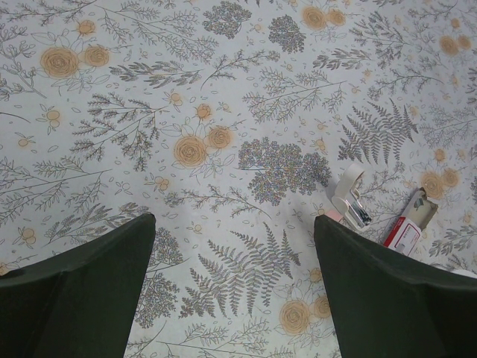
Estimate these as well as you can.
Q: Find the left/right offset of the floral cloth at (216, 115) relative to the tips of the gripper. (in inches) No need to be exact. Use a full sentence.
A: The TCP must translate sideways to align with the floral cloth, by 1 inch to the left.
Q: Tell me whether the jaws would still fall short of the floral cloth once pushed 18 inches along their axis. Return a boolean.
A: false
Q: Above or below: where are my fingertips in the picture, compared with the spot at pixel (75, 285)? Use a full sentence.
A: In the picture, the fingertips are above the spot at pixel (75, 285).
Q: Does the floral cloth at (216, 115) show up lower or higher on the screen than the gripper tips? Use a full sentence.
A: In the image, the floral cloth at (216, 115) appears higher than the gripper tips.
